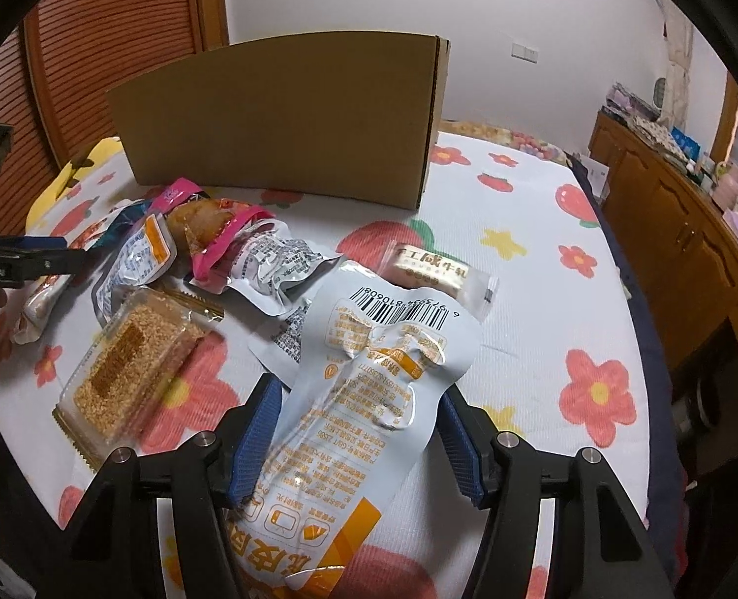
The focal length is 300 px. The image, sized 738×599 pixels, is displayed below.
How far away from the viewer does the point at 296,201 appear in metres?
0.19

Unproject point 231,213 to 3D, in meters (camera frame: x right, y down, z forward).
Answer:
(-0.069, -0.044, 0.138)

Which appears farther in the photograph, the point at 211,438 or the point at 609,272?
the point at 609,272

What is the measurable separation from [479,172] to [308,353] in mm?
216

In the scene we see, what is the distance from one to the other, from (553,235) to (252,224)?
19.4 cm

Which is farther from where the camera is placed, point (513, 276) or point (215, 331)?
point (513, 276)

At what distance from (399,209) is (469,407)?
0.445ft

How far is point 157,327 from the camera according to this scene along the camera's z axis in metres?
0.11

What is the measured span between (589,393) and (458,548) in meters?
0.09

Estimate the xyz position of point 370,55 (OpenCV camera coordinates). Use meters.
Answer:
(0.003, -0.121, 0.114)

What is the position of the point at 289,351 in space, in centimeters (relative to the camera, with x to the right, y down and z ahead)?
(-3.3, 2.2, 12.0)

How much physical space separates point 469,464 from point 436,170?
0.22 m

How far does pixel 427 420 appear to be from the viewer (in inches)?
3.55

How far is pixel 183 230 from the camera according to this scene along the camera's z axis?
131mm

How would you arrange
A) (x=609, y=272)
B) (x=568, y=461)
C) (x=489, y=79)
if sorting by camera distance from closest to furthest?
(x=568, y=461) → (x=609, y=272) → (x=489, y=79)

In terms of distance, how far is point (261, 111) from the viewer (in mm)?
150

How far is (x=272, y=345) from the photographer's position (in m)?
0.12

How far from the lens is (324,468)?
0.250 feet

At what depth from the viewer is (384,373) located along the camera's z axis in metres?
0.09

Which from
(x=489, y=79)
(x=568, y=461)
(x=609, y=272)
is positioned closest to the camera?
(x=568, y=461)

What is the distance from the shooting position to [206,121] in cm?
15.9

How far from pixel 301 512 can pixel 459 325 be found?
78 millimetres

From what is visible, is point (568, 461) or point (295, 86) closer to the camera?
point (568, 461)
